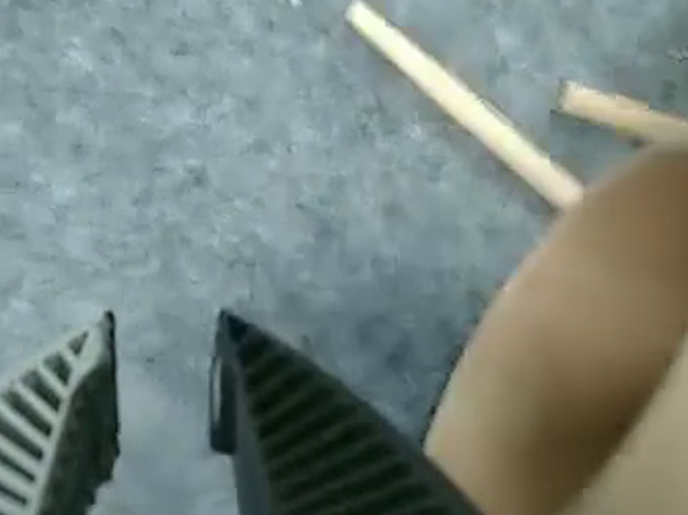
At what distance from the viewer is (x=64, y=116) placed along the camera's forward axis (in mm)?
165

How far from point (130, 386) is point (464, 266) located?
0.065 metres

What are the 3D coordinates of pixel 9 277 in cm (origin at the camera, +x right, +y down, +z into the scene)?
(-6.1, 0.4, 16.5)

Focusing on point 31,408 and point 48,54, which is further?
point 48,54

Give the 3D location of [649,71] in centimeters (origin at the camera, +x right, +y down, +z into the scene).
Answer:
(5.5, -3.4, 17.8)

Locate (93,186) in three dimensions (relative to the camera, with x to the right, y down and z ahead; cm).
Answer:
(-4.5, -1.3, 16.6)

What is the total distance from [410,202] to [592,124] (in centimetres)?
3.6

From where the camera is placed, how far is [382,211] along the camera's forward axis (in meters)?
0.174

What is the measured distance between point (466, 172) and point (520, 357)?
0.034 m

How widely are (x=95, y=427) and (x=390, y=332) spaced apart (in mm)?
73

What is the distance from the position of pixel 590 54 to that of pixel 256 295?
0.075m

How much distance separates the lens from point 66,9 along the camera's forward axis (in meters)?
0.164

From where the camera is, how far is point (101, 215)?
0.547 ft

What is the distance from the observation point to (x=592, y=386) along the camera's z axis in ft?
0.544

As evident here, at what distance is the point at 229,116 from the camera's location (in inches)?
6.66

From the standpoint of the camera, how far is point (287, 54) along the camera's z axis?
170 millimetres

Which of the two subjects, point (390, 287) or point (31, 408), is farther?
point (390, 287)

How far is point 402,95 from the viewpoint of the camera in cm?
17.3

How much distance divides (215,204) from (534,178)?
0.188ft

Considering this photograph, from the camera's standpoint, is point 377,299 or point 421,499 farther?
point 377,299

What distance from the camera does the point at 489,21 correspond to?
174mm
